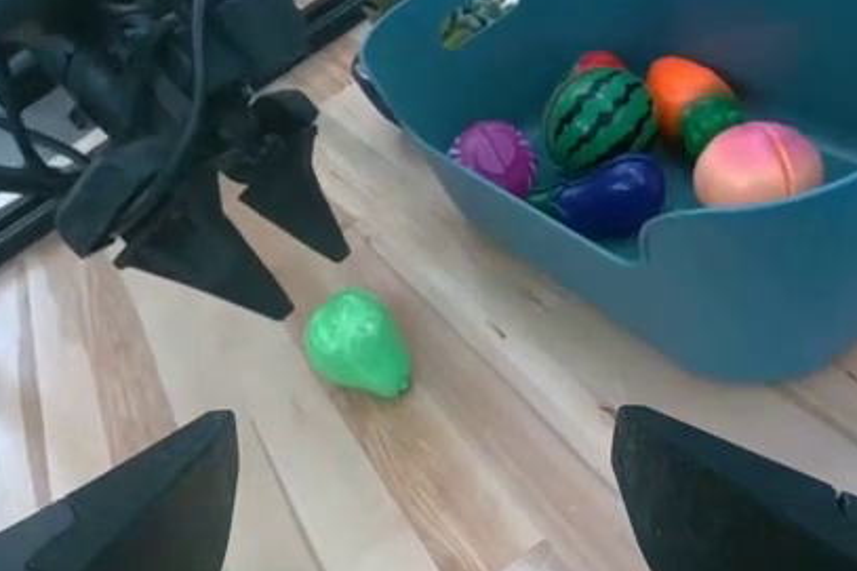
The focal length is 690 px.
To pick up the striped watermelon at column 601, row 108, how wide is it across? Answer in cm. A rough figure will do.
I'd put it at 6 cm.
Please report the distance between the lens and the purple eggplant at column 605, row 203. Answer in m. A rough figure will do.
I'd say 0.36 m.
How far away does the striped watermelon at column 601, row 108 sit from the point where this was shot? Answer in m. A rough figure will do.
I'd estimate 0.36 m.
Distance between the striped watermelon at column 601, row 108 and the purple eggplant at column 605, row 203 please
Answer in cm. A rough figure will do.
5 cm
